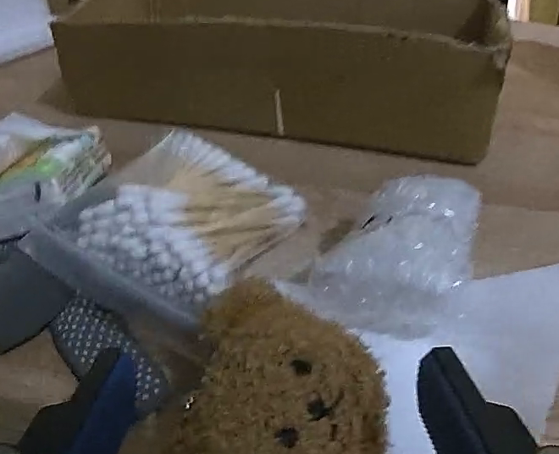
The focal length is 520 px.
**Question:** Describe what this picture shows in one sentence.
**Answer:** A fuzzy brown stuffed toy sits between two dark gripper fingers, with a clear container of cotton swabs, some bubble wrap, a white sheet and a cardboard box behind it.

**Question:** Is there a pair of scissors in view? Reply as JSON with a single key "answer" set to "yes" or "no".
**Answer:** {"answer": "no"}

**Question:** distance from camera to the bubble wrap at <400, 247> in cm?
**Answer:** The bubble wrap at <400, 247> lies at roughly 16.1cm from the camera.

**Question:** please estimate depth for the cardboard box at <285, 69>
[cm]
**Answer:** The cardboard box at <285, 69> is at a depth of 24.9cm.

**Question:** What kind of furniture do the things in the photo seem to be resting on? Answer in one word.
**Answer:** Table

